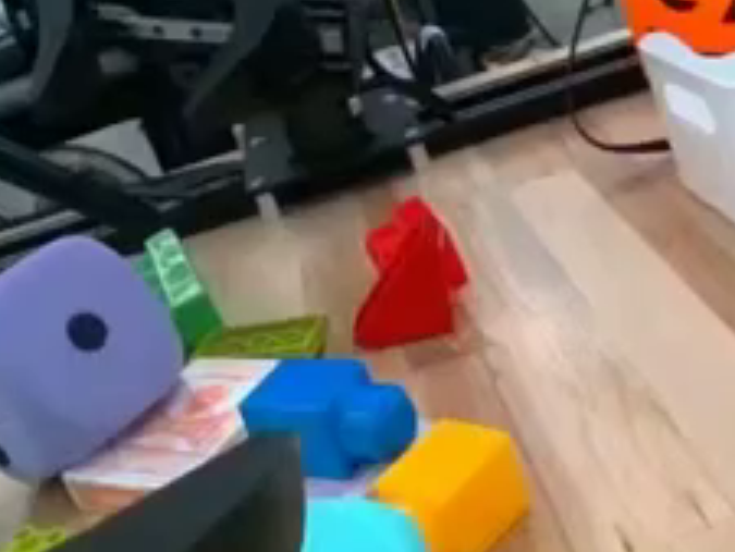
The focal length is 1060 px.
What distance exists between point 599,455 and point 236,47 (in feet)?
0.84

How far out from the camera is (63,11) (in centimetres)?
53.5

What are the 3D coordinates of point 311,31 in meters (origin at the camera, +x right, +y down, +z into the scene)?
(-0.025, -0.119, 0.530)

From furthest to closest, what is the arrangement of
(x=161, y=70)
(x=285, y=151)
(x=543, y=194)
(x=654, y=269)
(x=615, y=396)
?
(x=285, y=151) > (x=543, y=194) > (x=161, y=70) > (x=654, y=269) > (x=615, y=396)

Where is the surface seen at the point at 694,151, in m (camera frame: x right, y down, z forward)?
(0.169, -0.064, 0.533)

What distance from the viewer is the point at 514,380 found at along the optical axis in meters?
0.45

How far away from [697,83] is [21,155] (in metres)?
0.44

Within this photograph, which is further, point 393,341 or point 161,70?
point 161,70

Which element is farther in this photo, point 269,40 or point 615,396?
point 269,40

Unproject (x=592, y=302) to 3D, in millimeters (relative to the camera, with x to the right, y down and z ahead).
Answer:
(105, 12, 485)

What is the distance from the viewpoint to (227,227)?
2.409ft

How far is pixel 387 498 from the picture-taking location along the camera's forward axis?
345 millimetres

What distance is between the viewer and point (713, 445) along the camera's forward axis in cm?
36.5

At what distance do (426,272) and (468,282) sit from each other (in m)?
0.06

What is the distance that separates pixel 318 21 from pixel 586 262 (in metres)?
0.18

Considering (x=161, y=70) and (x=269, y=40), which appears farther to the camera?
(x=161, y=70)

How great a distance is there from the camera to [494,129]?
750 millimetres

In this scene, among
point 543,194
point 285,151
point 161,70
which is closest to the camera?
point 161,70

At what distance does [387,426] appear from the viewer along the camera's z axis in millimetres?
373

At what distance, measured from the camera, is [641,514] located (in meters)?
0.34

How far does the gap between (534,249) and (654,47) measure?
12.3 cm

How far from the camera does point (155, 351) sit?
1.581 ft

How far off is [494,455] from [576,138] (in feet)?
1.26
